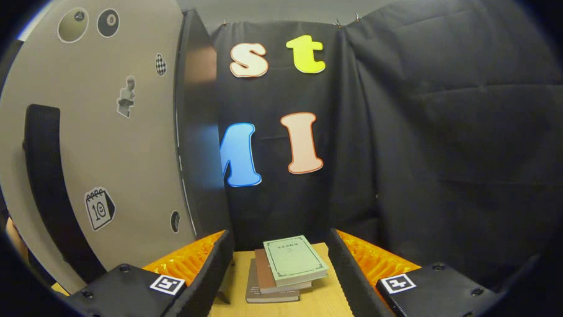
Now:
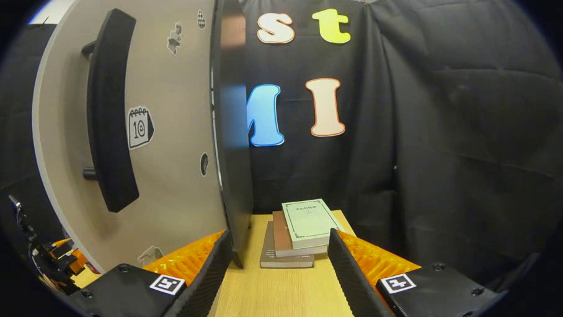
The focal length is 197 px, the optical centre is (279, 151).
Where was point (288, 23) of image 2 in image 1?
[262, 53]
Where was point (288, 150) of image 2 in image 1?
[266, 189]
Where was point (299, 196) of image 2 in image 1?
[279, 234]
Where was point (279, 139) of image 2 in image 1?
[257, 179]
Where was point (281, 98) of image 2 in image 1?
[256, 136]
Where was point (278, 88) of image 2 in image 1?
[252, 126]
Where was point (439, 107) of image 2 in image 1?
[419, 132]
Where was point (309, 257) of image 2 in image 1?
[294, 292]
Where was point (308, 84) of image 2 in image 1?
[283, 120]
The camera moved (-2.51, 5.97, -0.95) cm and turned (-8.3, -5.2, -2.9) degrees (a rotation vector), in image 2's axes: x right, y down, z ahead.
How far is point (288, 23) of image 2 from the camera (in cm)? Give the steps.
Match in image 1: (262, 53)
Lens distortion: too large to triangulate
Depth ≈ 76.1 cm
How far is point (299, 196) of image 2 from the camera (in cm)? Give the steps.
Match in image 1: (279, 234)
Lens distortion: too large to triangulate
Depth ≈ 86.7 cm
